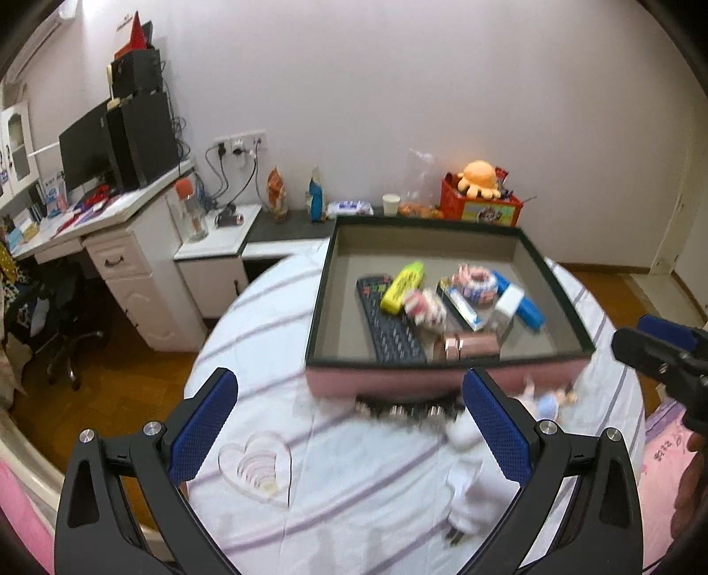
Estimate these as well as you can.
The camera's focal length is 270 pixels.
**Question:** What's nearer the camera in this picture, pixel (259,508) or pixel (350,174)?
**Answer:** Checking pixel (259,508) against pixel (350,174), the one with less depth is pixel (259,508).

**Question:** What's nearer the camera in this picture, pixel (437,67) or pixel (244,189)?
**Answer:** Checking pixel (437,67) against pixel (244,189), the one with less depth is pixel (437,67).

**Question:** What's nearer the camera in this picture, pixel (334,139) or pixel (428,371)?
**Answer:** Checking pixel (334,139) against pixel (428,371), the one with less depth is pixel (428,371).

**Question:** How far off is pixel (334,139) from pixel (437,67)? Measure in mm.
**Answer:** distance from pixel (437,67) to pixel (334,139) is roughly 555mm

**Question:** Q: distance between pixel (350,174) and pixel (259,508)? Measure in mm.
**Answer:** The 3D distance between pixel (350,174) and pixel (259,508) comes to 1187mm.

